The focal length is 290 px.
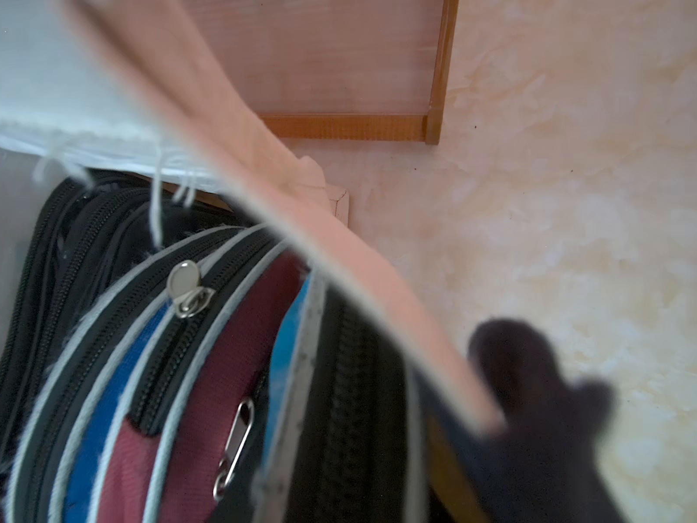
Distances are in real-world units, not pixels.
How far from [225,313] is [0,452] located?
4.65 inches

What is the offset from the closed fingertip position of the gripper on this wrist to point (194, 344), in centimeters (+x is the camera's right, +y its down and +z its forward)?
(-4.5, -2.1, 0.1)

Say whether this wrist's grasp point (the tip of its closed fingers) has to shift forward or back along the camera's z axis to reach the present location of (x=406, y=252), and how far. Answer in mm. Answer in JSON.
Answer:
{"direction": "forward", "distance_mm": 174}

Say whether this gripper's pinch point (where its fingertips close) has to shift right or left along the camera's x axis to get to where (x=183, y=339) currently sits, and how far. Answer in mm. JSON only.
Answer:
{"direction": "left", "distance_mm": 50}

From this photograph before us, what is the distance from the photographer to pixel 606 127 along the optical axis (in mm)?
239

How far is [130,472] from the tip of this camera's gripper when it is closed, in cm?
6.2

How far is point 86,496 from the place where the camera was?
0.088 meters

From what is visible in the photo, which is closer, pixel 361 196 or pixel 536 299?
pixel 536 299

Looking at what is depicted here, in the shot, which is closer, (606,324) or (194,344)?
(194,344)

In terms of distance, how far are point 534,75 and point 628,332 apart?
0.199 metres

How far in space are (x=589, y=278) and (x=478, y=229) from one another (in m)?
0.084

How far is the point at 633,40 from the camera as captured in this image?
0.237 m

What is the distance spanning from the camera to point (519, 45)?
10.02 inches

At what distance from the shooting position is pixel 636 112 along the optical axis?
0.772ft

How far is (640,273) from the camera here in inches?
9.16

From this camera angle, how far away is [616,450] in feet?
0.752

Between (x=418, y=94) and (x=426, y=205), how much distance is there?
0.098 m

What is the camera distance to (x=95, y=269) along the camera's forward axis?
0.123m

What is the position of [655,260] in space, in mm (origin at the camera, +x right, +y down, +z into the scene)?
(220, -1, 231)

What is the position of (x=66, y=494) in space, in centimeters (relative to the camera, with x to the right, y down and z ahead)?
(-9.1, 7.0, 8.9)

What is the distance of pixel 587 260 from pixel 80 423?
31.2 centimetres

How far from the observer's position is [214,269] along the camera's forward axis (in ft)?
0.362

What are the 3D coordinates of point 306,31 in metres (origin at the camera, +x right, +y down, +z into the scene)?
(-0.047, -0.233, 0.308)

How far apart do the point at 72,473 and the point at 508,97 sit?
1.113ft

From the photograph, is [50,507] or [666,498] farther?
[666,498]
